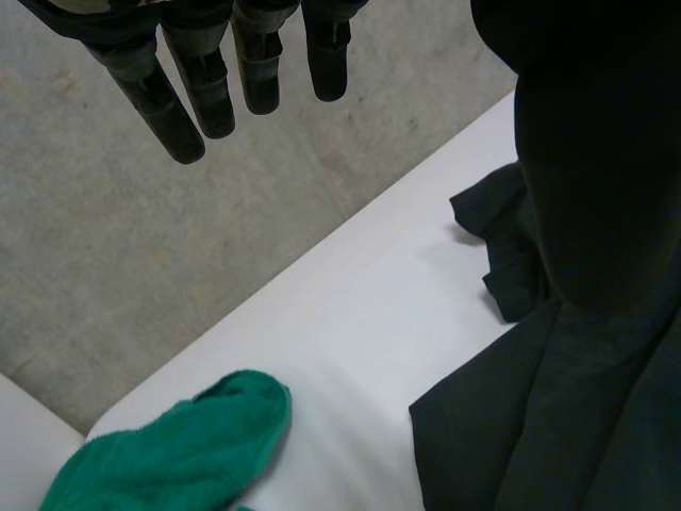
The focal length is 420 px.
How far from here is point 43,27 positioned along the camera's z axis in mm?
524

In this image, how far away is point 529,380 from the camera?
319 mm

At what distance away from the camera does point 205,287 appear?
2.276 ft

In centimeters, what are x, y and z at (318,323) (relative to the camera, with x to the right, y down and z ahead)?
(-2.9, 8.2, 53.9)

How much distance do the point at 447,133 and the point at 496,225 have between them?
0.437 meters

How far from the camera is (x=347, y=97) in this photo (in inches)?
29.00

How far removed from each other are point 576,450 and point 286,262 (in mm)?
556

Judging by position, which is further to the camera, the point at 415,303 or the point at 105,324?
the point at 105,324

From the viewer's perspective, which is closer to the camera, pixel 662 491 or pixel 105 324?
pixel 662 491

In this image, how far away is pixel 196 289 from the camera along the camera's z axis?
68.7 centimetres

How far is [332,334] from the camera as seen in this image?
1.656ft

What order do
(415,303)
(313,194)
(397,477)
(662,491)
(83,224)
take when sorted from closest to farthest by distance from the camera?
(662,491) < (397,477) < (415,303) < (83,224) < (313,194)

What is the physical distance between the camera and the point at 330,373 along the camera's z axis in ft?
1.482

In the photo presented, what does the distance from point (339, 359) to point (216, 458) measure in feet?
0.519

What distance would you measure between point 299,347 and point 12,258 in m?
0.414

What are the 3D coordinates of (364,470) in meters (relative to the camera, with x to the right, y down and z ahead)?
(0.019, 0.173, 0.341)

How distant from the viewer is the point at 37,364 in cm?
60.5

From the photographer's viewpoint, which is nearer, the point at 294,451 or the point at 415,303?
the point at 294,451

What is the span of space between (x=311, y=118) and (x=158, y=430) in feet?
1.725

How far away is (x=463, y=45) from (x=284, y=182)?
18.17 inches

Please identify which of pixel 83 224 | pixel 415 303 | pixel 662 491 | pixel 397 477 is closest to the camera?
pixel 662 491

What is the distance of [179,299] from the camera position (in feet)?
2.223

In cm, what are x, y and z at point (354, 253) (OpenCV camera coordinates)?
(2.1, -0.8, 64.8)
